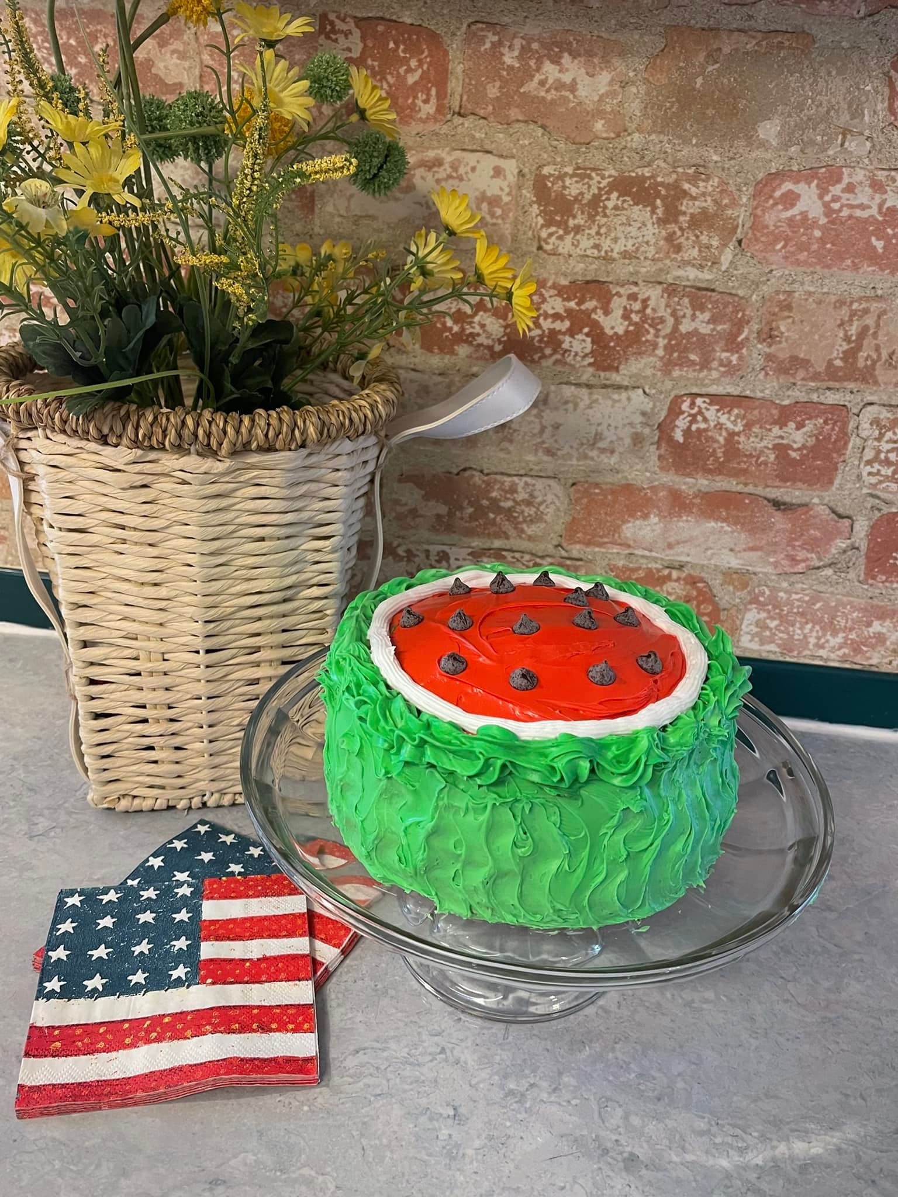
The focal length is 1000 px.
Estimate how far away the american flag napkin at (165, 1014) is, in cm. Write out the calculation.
Edges: (34, 1001), (316, 1001)
Physical size: about 22.3 cm
Size in the image = 316 - 34 = 282 px
Depth = focal length * physical size / size in the image = 1000 * 22.3 / 282 = 79.1 cm
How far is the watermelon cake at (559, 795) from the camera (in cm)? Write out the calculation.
Edges: (323, 750), (734, 750)
Physical size: about 28.0 cm
Size in the image = 734 - 323 = 411 px
Depth = focal length * physical size / size in the image = 1000 * 28.0 / 411 = 68.1 cm
